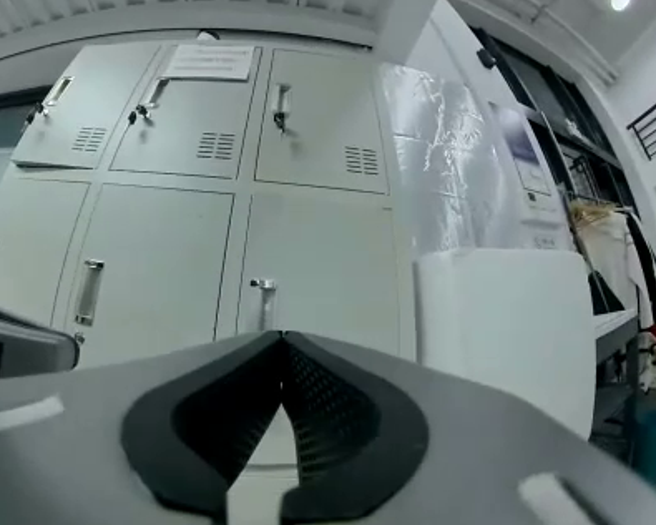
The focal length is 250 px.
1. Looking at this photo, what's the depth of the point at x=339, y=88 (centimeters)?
It's 50.9 centimeters away.
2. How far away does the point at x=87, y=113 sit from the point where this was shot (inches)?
13.4 inches from the camera.
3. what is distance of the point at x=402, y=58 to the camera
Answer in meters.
Estimated at 1.241 meters.
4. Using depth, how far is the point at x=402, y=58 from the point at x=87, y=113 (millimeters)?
~1657 millimeters
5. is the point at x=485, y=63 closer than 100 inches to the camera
yes
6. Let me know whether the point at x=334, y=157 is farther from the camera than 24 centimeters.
yes
